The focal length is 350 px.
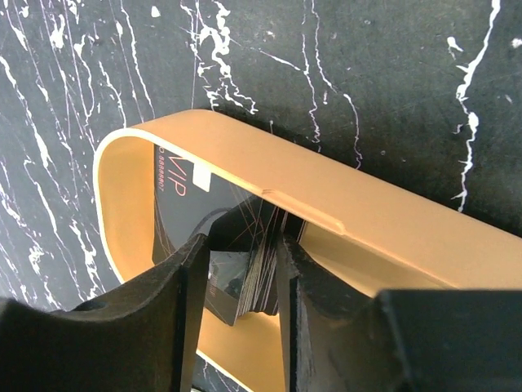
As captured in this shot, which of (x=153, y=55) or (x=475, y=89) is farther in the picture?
(x=153, y=55)

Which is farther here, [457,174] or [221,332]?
[221,332]

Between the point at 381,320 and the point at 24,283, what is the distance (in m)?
0.54

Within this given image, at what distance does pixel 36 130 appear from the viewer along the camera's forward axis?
0.26 m

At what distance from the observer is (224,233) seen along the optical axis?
0.14m

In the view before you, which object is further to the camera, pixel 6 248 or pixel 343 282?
pixel 6 248

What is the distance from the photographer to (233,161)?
11.2cm

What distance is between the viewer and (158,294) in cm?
8.1

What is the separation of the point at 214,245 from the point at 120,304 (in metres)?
0.07

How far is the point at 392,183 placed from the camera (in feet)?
0.41

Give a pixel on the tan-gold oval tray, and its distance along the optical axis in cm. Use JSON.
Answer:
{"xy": [369, 197], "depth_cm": 10.8}

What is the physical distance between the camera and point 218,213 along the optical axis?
0.471ft

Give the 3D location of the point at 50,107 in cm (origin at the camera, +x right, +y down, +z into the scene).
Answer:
(-13.9, -5.9, 23.2)

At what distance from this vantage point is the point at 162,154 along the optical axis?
0.484ft

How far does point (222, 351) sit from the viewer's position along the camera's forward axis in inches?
6.43

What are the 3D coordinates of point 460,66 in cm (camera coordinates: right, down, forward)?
(5.6, -3.6, 10.0)

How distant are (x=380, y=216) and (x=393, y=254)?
15 millimetres

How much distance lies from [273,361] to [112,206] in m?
0.10
